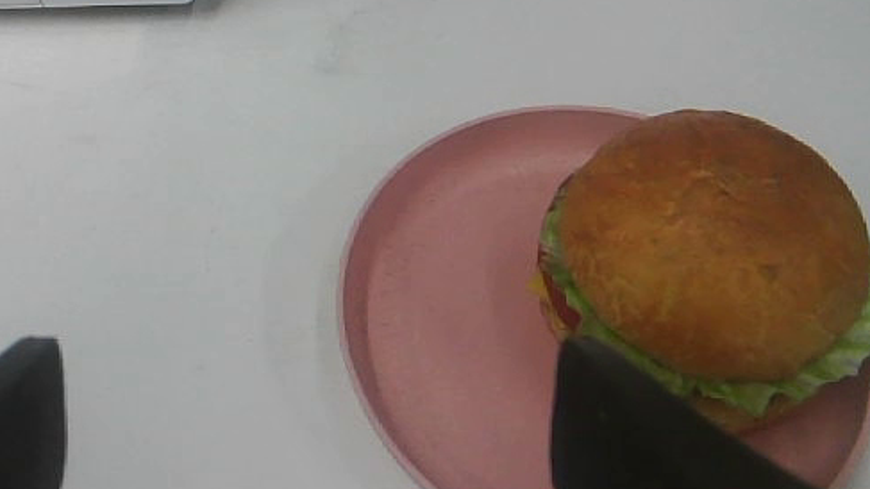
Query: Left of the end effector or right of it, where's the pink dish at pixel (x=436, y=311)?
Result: The pink dish at pixel (x=436, y=311)? right.
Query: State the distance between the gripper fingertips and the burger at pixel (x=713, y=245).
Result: approx 21.7 cm
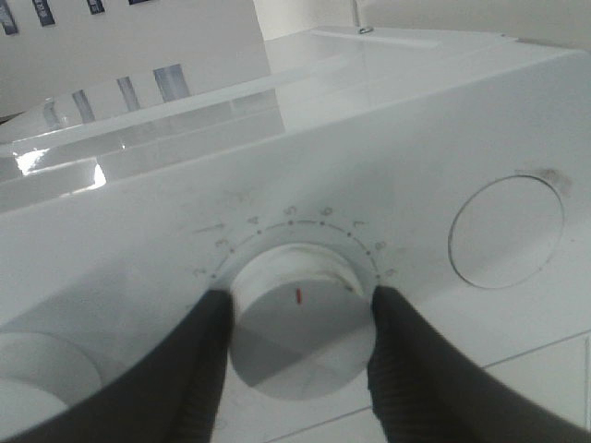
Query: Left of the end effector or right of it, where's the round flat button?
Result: The round flat button? right.
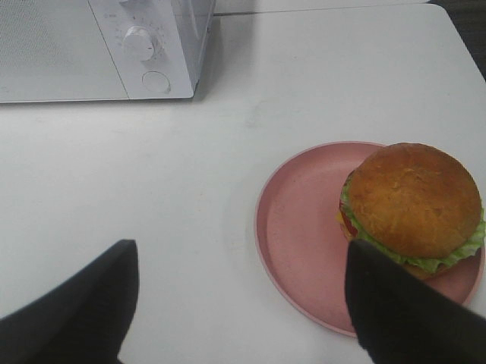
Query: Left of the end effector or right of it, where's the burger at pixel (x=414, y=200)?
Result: The burger at pixel (x=414, y=200)? right.
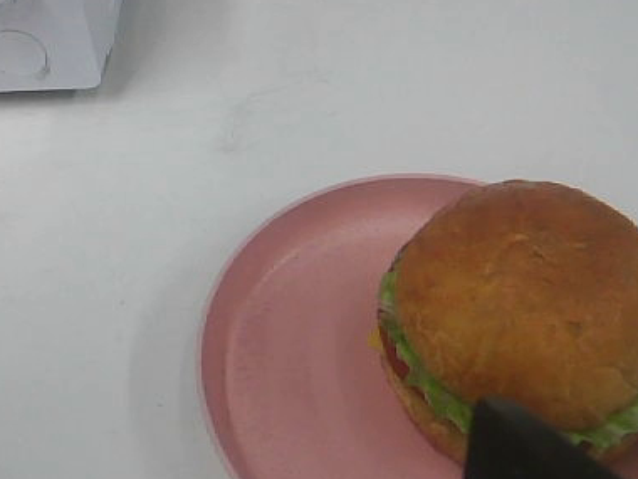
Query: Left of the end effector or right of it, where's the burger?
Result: The burger? right.
